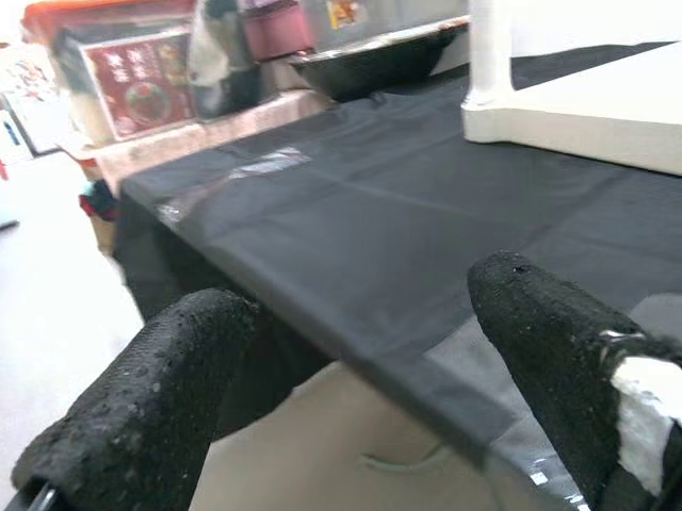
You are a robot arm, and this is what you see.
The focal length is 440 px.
Q1. What margin of depth does pixel (439, 413) have over pixel (532, 284)? Tell me briefly.
A1. About 86 millimetres further away.

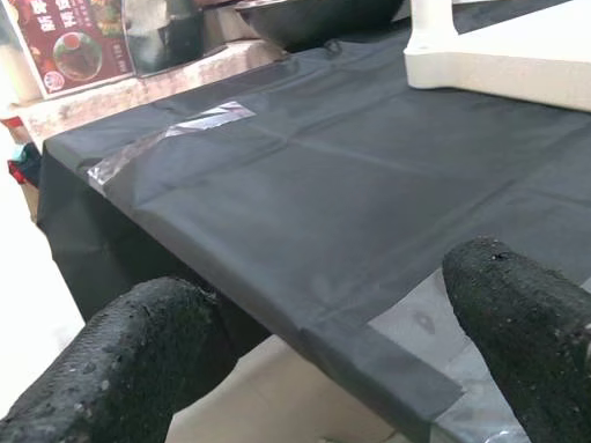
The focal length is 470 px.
Q2. What margin of depth does pixel (93, 260) have over pixel (509, 238)? Tell me briefly.
A2. About 477 millimetres further away.

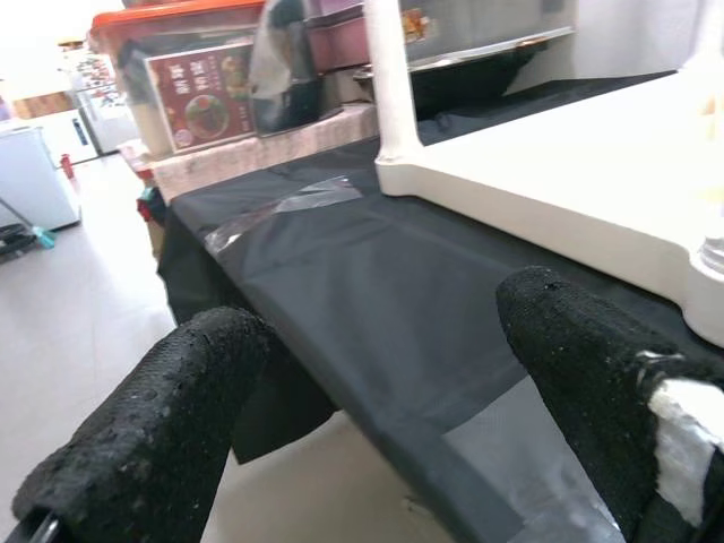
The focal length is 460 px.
Q3. What margin of depth does pixel (353, 404) have over pixel (529, 295)? Tell me briefly.
A3. About 135 millimetres further away.

